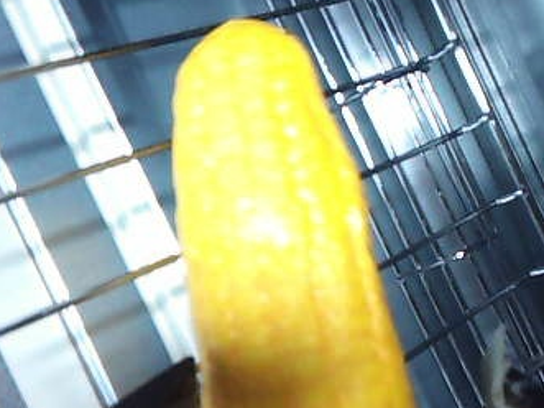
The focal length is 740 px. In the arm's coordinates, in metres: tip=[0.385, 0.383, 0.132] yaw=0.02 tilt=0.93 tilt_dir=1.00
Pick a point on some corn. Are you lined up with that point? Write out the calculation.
Corn: pixel (295, 336)
Going straight down, the gripper lands at: (347, 377)
Error right in the image ~ -0.014 m
Error up in the image ~ 0.004 m
Image right, in the arm's axes = (cos(yaw), sin(yaw)) = (cos(0.02), sin(0.02)) = (1.000, 0.020)
Image up, in the arm's axes = (-sin(yaw), cos(yaw)) = (-0.020, 1.000)
Move = error right * image right + error up * image up = -0.014 * (1.000, 0.020) + 0.004 * (-0.020, 1.000) = (-0.014, 0.004) m
Goal = tip + move = (0.385, 0.383) + (-0.014, 0.004) = (0.371, 0.387) m
Length of the move = sqrt((-0.014)**2 + 0.004**2) = 0.015 m
Lined up (within 0.02 m)? 0.015 < 0.02, so yes
